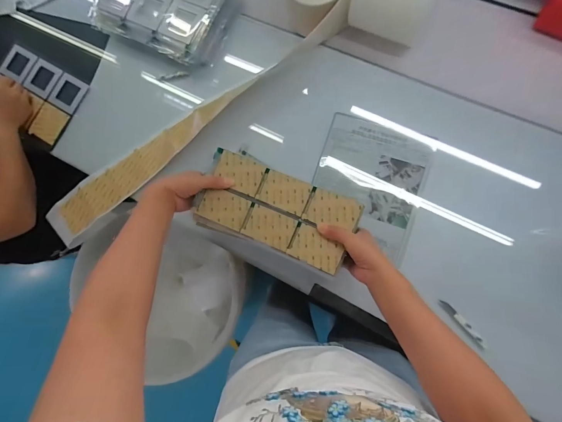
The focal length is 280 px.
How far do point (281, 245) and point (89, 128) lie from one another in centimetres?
60.5

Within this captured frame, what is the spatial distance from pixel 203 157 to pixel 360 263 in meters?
0.401

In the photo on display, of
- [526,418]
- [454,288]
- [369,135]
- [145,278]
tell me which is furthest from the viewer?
[454,288]

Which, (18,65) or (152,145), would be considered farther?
(18,65)

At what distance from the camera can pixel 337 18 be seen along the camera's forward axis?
0.571 m

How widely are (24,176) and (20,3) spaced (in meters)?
0.471

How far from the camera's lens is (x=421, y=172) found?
577 mm

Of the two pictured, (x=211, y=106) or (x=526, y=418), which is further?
(x=211, y=106)

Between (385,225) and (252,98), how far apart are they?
1.323 feet

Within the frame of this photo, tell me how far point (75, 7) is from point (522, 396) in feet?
5.375

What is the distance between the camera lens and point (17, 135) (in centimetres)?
67.9

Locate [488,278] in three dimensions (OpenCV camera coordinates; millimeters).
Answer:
(745, 242, 1014)

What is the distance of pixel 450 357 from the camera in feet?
1.142

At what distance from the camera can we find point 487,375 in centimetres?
32.3

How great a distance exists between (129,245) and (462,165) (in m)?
1.435

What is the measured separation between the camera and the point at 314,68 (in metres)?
0.656

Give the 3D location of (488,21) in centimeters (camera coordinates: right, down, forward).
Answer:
(46.4, -42.4, 63.4)

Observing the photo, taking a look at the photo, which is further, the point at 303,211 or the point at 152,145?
the point at 152,145

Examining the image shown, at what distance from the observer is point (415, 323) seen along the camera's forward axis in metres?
0.379

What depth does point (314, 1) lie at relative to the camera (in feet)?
1.913

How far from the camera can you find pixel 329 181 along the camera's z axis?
1.983 ft

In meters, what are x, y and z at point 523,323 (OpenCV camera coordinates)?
(0.737, 0.342, 0.860)

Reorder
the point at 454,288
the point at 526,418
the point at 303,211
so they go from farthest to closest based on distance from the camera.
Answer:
the point at 454,288
the point at 303,211
the point at 526,418
